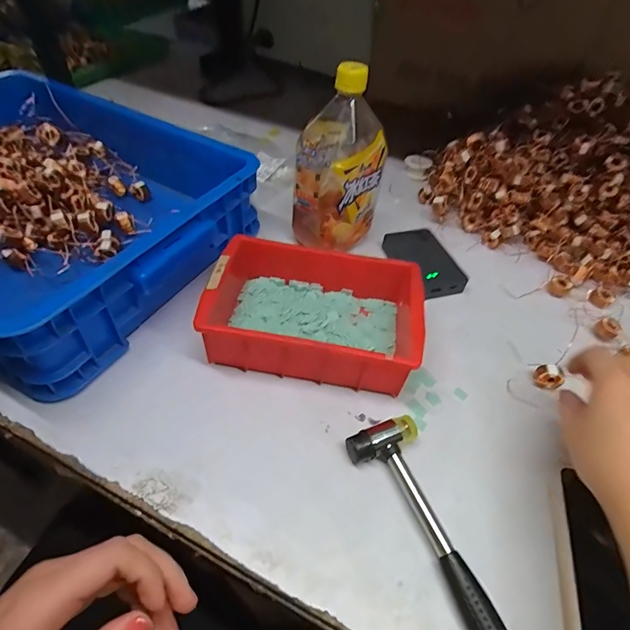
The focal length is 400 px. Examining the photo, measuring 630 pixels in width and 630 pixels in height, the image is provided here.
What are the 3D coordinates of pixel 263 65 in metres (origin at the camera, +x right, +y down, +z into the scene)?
(-0.110, -0.536, 0.864)

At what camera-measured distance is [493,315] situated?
465 mm

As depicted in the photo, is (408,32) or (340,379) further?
(408,32)

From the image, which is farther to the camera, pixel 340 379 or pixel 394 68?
pixel 394 68

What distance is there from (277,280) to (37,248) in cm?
26.6

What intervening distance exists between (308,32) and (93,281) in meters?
0.818

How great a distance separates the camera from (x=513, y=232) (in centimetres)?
53.5

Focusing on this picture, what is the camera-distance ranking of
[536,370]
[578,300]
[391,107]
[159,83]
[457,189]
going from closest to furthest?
[536,370] → [578,300] → [457,189] → [391,107] → [159,83]

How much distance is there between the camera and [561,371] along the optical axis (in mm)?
390

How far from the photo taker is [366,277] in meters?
0.437

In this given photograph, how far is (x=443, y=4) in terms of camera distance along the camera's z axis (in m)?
0.682

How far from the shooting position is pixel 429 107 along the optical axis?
801mm

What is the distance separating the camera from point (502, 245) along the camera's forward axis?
1.797 ft

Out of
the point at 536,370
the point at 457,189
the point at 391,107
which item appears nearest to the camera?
the point at 536,370

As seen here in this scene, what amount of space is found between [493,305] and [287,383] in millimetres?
265

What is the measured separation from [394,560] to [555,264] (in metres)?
0.416

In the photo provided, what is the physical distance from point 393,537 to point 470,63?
791 millimetres

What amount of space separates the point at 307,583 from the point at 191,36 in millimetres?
1113

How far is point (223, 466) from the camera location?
343 mm

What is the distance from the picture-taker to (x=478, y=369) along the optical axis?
0.413m

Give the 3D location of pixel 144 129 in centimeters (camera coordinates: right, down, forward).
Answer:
(-21.4, -23.3, 50.6)

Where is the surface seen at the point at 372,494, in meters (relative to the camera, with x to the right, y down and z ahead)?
(0.046, 0.144, 0.324)

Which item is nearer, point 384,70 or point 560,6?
point 560,6
